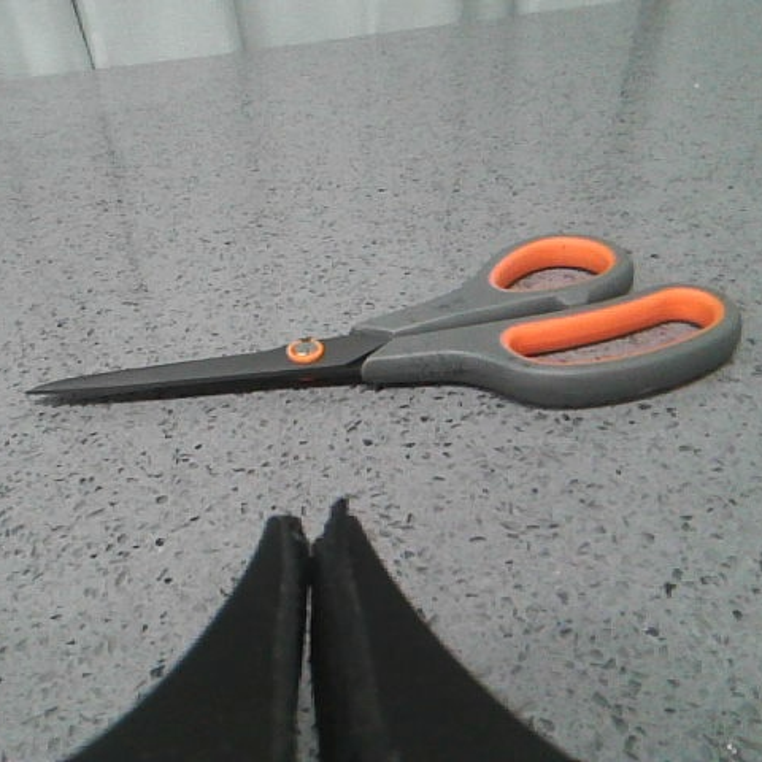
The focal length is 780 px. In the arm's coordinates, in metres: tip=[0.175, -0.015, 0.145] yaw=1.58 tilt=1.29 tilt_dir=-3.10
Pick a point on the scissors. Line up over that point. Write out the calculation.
Scissors: pixel (438, 342)
Spot straight below the gripper: (332, 721)
Gap right in the image: about 0.033 m
Gap up in the image: about 0.104 m
Image right, in the arm's axes = (cos(yaw), sin(yaw)) = (cos(1.58), sin(1.58)) = (-0.009, 1.000)
Image up, in the arm's axes = (-sin(yaw), cos(yaw)) = (-1.000, -0.009)
Move = gap right * image right + gap up * image up = 0.033 * (-0.009, 1.000) + 0.104 * (-1.000, -0.009) = (-0.104, 0.032) m
Goal = tip + move = (0.175, -0.015) + (-0.104, 0.032) = (0.071, 0.017) m
Distance to move = sqrt((-0.104)^2 + 0.032^2) = 0.109 m
Lined up before moving (within 0.02 m)? 0.109 >= 0.02, so no
